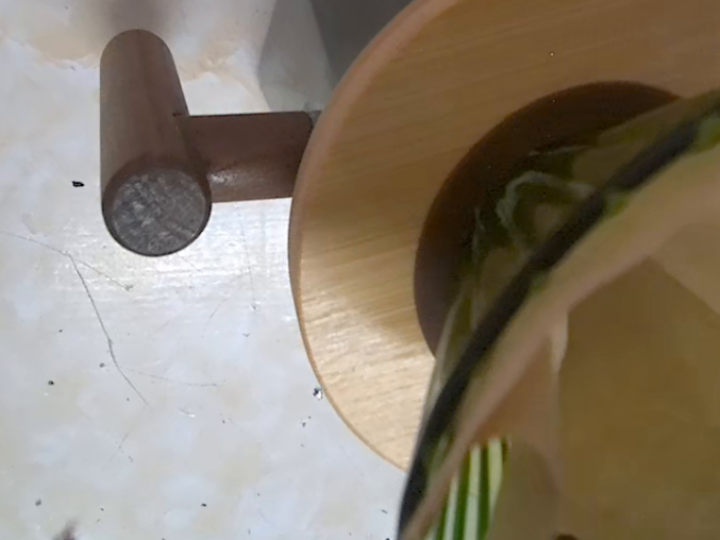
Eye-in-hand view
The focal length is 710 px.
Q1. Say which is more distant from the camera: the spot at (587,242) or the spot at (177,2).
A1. The spot at (177,2)

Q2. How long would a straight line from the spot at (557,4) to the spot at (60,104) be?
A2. Roughly 14.8 cm

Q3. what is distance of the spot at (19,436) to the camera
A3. Roughly 24.3 cm

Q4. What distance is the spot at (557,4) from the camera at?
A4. Roughly 10.8 cm

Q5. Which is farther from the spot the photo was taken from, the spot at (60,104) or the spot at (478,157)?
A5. The spot at (60,104)

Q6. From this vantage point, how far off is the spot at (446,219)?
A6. Roughly 12.0 cm

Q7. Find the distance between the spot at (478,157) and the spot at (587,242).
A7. Roughly 5.6 cm

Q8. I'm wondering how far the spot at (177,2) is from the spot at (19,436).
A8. Roughly 14.9 cm

